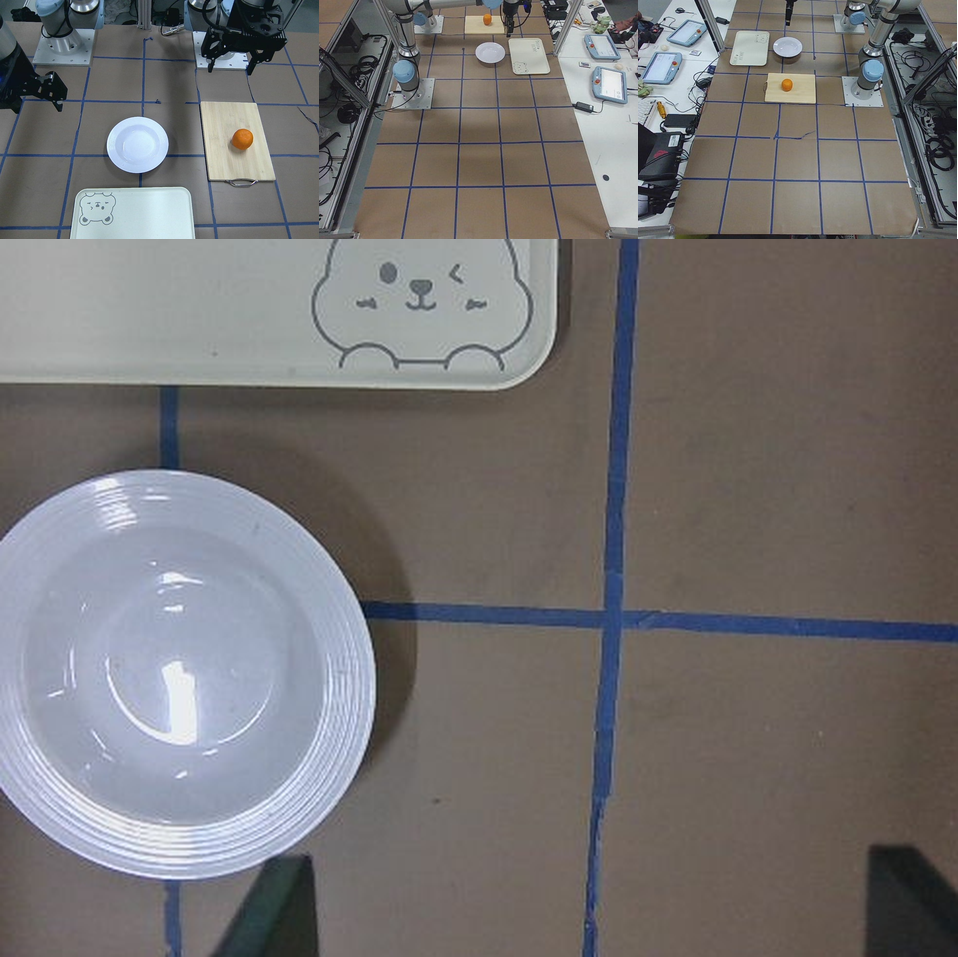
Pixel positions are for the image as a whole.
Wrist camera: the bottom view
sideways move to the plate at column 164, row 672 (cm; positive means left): +21.1
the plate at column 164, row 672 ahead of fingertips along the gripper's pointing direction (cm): 34.3
